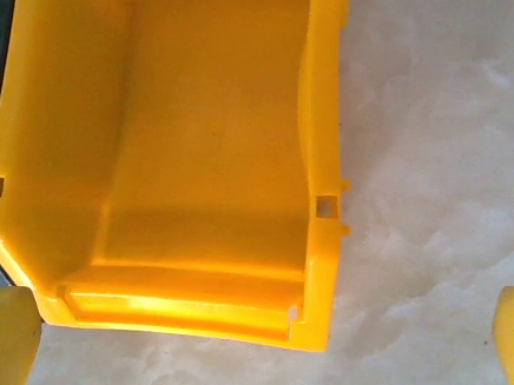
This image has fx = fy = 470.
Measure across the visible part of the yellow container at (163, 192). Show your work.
Physical size ≈ 11.9 cm
Edges: (5, 75), (337, 108)
Size in the image = sqrt((337 - 5)^2 + (108 - 75)^2) = 334 px
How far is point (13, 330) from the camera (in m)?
0.085
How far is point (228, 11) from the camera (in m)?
0.241
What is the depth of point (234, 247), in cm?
22.0
